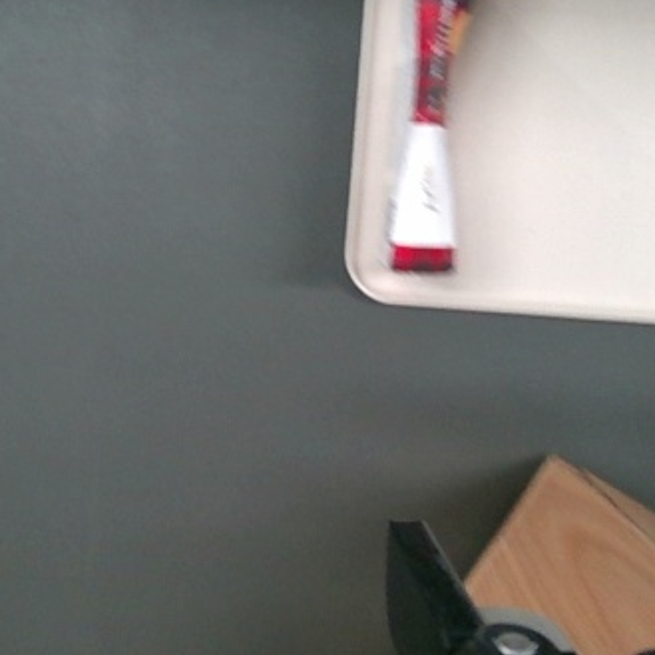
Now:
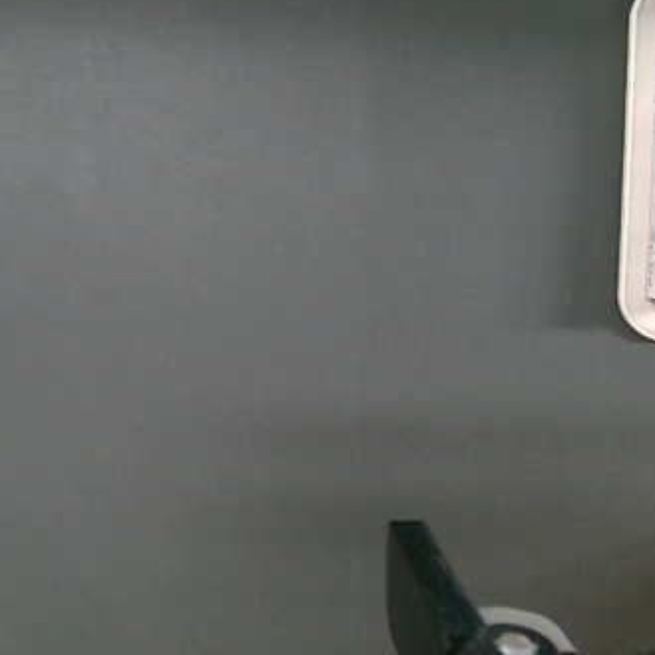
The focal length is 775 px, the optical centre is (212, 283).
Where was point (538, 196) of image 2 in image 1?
[275, 152]
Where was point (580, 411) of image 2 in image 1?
[308, 365]
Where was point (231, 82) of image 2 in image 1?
out of view
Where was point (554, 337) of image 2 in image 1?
[286, 292]
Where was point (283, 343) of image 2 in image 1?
[29, 282]
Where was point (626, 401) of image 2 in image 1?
[353, 359]
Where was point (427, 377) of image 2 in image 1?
[162, 323]
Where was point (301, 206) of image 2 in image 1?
[48, 151]
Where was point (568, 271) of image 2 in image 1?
[301, 228]
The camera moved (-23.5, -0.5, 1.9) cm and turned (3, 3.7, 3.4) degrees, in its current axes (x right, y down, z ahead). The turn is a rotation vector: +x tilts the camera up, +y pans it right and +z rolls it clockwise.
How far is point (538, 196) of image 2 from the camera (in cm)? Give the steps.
Match in image 1: (275, 152)
Lens distortion: small
Without the rotation = (275, 152) rotated by (-3, -3.7, -3.4) degrees = (218, 192)
Disparity in x = 218 - 538 = -320 px
Pixels from centre = 218 - 212 = 6 px
Depth = (focal length * move right - pixels from centre * move ahead) / disparity = (775 * (-23.5) - 6 * 1.9) / (-320) = (-18212.5 - 11.4) / (-320) = -18223.9 / (-320) = 56.9 cm
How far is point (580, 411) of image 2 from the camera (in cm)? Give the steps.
Match in image 1: (308, 365)
Lens distortion: small
Without the rotation = (308, 365) rotated by (-3, -3.7, -3.4) degrees = (264, 401)
Disparity in x = 264 - 580 = -316 px
Pixels from centre = 264 - 212 = 52 px
Depth = (focal length * move right - pixels from centre * move ahead) / disparity = (775 * (-23.5) - 52 * 1.9) / (-316) = (-18212.5 - 98.8) / (-316) = -18311.3 / (-316) = 57.9 cm
